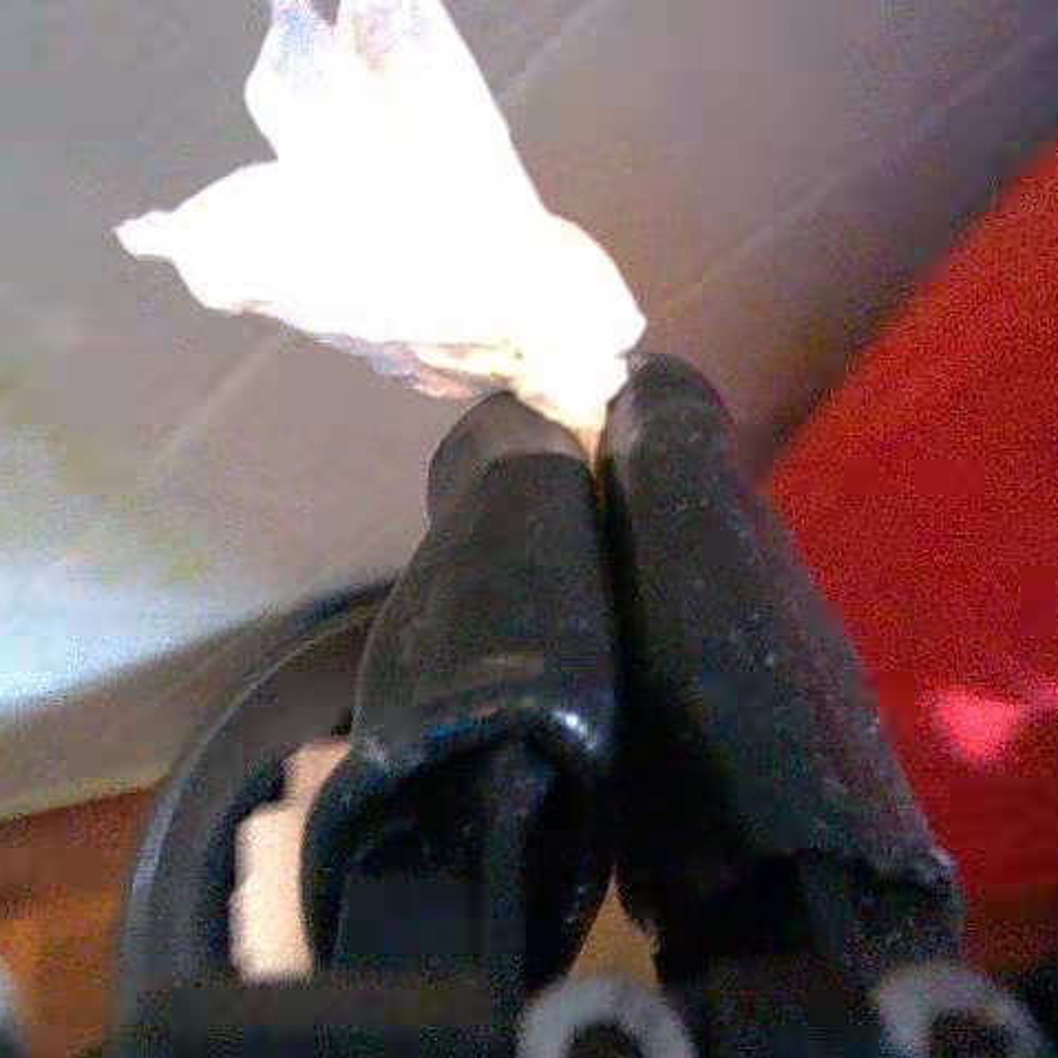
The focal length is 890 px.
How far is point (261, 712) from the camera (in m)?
0.421
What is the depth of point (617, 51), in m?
0.182
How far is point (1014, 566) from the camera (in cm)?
22.7
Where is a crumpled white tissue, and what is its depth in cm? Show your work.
Pixel: (398, 233)
Opposite edges: (352, 352), (470, 53)
Apparent size = sqrt((470 - 352)^2 + (352 - 53)^2) = 321 px
Physical size ≈ 3.4 cm
Distance from the camera = focal length * physical size / apparent size = 890 * 3.4 / 321 = 9.4 cm
